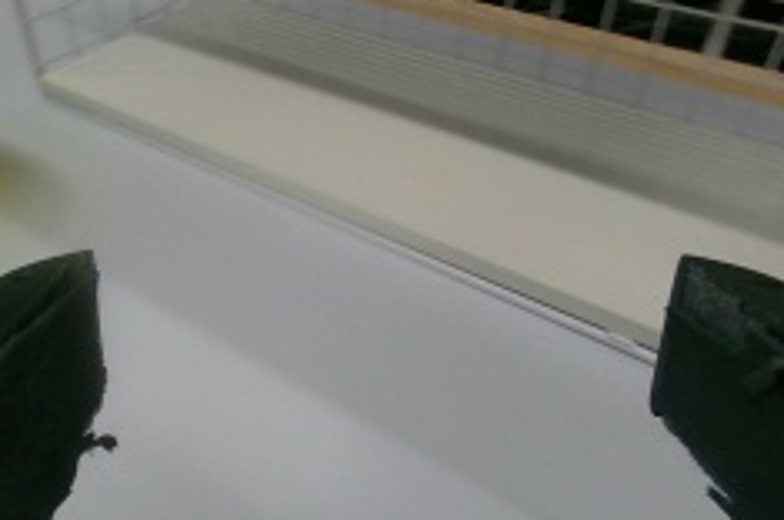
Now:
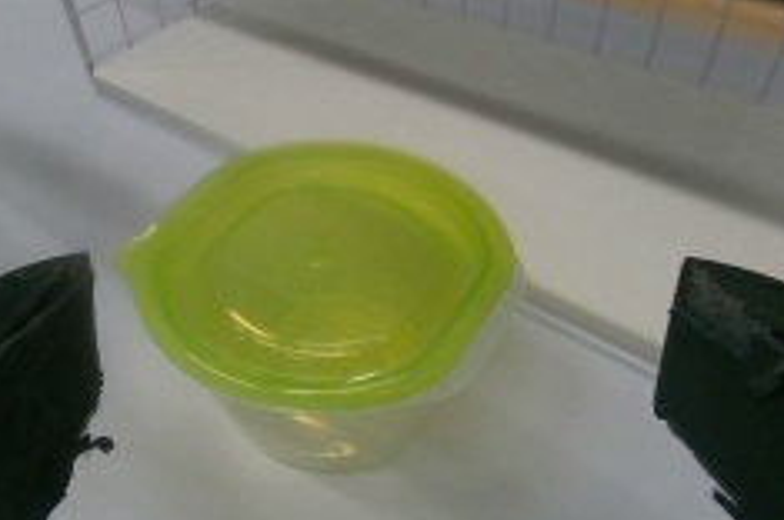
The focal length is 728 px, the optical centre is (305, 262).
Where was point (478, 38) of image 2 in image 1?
[398, 55]
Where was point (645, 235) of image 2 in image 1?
[546, 207]
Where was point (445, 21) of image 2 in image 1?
[368, 42]
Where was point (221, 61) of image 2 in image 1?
[166, 71]
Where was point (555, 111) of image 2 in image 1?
[467, 113]
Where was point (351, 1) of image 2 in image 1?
[284, 24]
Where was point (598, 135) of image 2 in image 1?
[504, 132]
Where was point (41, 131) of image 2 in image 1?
out of view
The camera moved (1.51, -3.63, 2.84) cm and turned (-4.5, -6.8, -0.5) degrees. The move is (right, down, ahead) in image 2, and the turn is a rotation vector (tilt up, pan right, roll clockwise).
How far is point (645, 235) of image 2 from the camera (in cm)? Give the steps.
In image 1: (546, 207)
Lens distortion: small
Without the rotation = (546, 207) rotated by (4.5, 6.8, 0.5) degrees = (650, 147)
Shift in y = 147 - 235 = -88 px
Pixels from centre = 147 - 262 = -115 px
Depth = (focal length · move down - pixels from centre · move ahead) / shift = (728 · (-3.63) - (-115) · 2.84) / (-88) = (-2642.64 - (-326.6)) / (-88) = -2316.04 / (-88) = 26.3 cm
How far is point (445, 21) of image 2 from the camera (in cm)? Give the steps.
In image 1: (368, 42)
Lens distortion: small
Without the rotation = (368, 42) rotated by (4.5, 6.8, 0.5) degrees = (462, -26)
Shift in y = -26 - 21 = -47 px
Pixels from centre = -26 - 262 = -288 px
Depth = (focal length · move down - pixels from centre · move ahead) / shift = (728 · (-3.63) - (-288) · 2.84) / (-47) = (-2642.64 - (-817.92)) / (-47) = -1824.72 / (-47) = 38.8 cm
